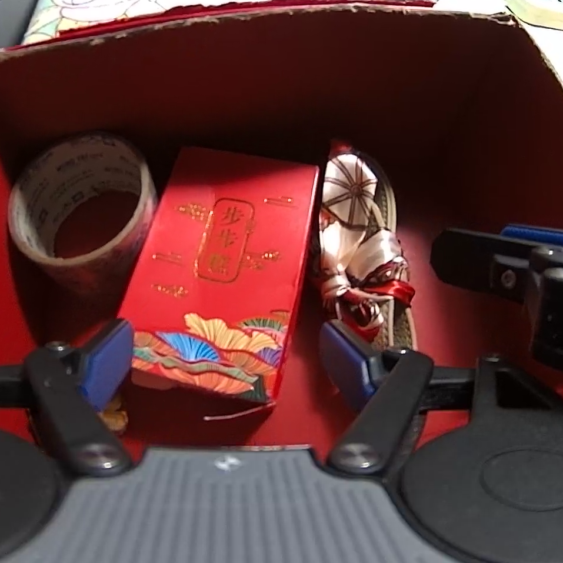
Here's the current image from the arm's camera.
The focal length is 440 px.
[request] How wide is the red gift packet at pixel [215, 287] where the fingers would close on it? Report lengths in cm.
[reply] 8.0
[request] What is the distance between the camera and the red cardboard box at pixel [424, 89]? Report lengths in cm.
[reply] 23.0
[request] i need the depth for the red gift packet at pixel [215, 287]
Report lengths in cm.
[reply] 20.8
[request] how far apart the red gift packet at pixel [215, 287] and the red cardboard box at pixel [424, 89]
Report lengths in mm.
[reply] 164
